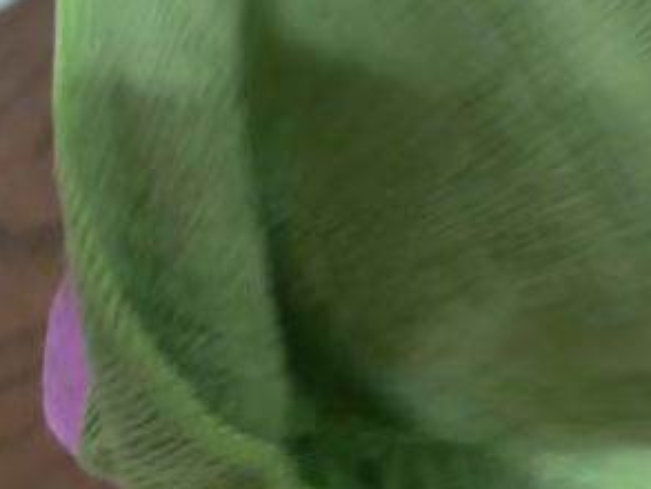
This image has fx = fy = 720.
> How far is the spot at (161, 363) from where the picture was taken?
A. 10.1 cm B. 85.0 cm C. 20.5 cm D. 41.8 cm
A
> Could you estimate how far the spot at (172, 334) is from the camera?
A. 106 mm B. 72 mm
A
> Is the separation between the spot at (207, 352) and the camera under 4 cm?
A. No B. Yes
A
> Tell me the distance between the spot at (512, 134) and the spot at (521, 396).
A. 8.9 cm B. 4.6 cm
B
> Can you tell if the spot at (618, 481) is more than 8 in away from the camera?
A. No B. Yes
A
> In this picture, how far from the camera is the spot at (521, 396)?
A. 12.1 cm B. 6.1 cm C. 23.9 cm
A
